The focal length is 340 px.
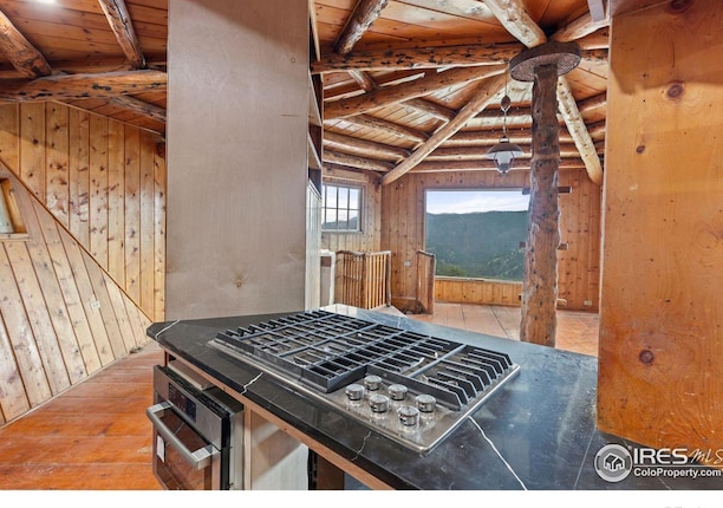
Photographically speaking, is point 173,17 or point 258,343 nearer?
point 258,343

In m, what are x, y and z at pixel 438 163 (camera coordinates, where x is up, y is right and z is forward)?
(1.65, 1.41, 6.27)

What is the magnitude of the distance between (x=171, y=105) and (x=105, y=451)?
1.92 metres

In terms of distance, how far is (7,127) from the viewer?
2864mm

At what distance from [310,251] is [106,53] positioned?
7.14ft

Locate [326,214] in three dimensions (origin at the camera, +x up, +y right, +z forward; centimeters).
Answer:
(72, -63, 621)

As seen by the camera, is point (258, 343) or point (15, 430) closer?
point (258, 343)

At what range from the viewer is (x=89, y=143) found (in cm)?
345

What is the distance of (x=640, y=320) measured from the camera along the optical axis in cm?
64

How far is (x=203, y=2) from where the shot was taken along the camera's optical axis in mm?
1615

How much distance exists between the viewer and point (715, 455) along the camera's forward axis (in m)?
0.58

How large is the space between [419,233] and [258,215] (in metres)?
5.44

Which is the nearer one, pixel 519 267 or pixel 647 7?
pixel 647 7

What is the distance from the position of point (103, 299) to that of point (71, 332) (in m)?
0.48

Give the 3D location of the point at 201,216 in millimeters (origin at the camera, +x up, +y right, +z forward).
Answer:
(175, -752, 1616)

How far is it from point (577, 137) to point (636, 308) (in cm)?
436

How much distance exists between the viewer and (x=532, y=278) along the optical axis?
2.66 metres

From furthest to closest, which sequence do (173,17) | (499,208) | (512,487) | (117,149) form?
(499,208) > (117,149) > (173,17) > (512,487)

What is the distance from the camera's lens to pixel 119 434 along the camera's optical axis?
6.91 ft

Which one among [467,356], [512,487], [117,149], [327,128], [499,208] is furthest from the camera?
[499,208]

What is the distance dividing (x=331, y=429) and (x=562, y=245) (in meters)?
2.96

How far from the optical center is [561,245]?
2.97 m

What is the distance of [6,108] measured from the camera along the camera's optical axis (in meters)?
2.85
